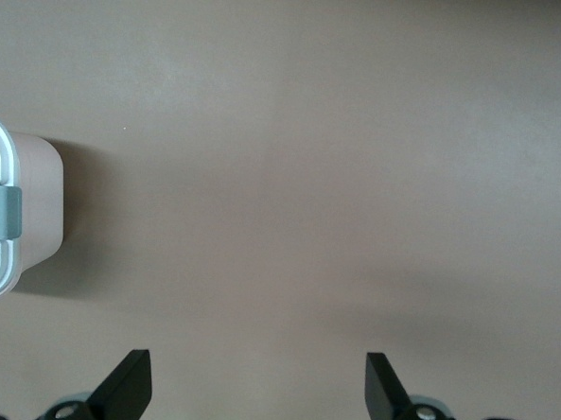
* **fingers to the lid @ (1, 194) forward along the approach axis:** 28.0 cm
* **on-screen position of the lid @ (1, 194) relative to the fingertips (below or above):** above
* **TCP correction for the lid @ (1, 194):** 32.5 cm left, 6.9 cm up
